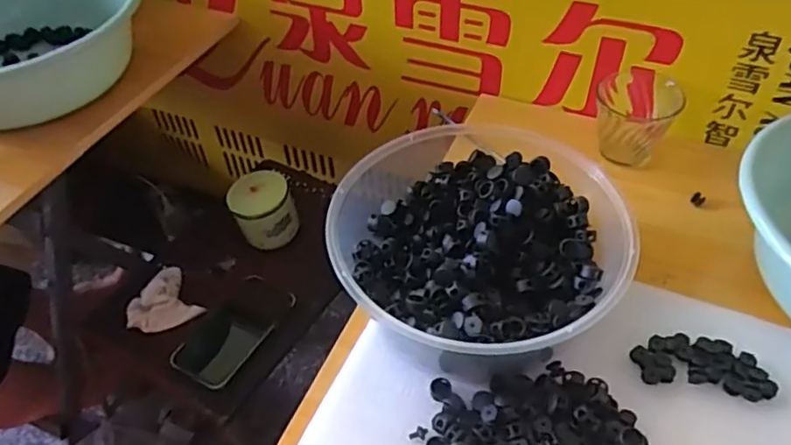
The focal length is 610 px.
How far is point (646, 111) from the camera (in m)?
0.631
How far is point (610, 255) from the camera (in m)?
0.485
